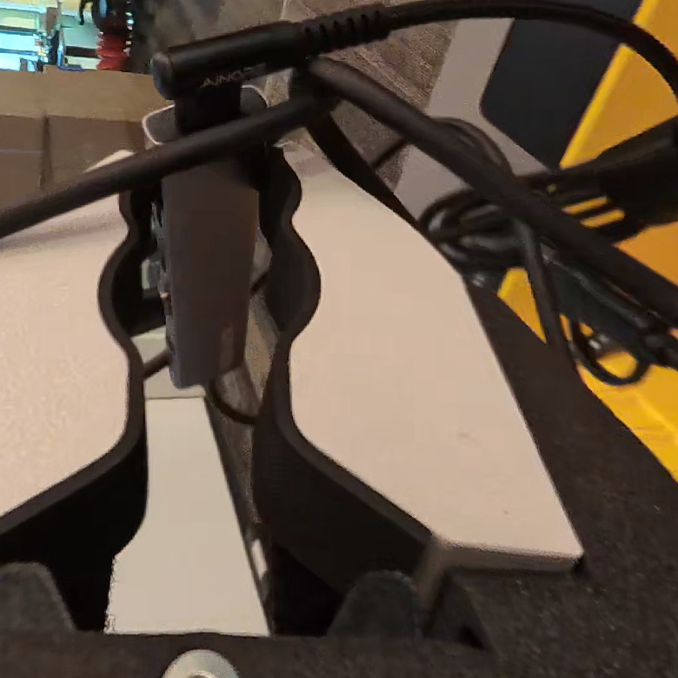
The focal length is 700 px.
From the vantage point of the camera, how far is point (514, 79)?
507mm

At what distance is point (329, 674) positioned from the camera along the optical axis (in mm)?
57

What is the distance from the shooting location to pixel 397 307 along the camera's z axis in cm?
9.4

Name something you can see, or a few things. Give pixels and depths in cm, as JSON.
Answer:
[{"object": "hub", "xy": [206, 261], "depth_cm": 12.9}]

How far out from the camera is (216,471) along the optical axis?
3376mm

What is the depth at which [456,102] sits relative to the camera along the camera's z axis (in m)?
0.566

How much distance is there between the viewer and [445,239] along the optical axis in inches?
9.19

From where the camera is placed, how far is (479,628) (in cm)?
6.6
